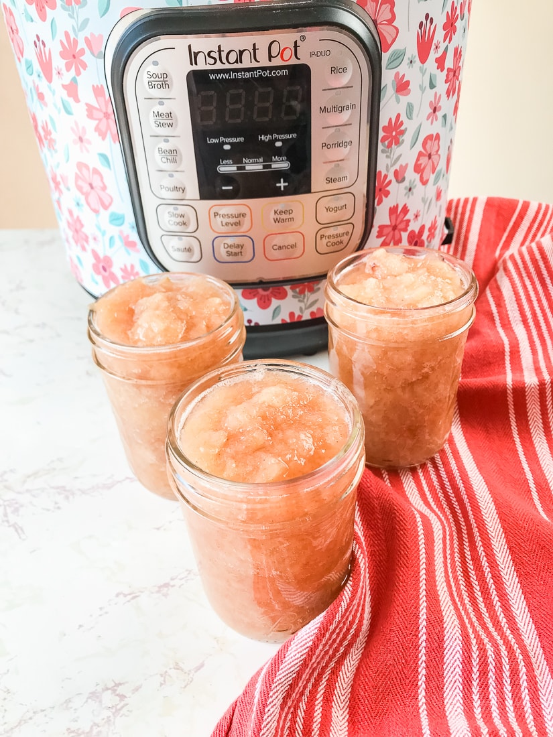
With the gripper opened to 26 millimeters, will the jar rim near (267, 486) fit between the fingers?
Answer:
no
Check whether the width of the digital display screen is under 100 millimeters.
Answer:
yes
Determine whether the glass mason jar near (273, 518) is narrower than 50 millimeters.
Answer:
no
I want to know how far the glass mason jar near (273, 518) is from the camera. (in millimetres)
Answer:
373 millimeters
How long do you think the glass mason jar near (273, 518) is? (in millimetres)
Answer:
121 millimeters
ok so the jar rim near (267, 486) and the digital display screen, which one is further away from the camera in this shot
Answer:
the digital display screen
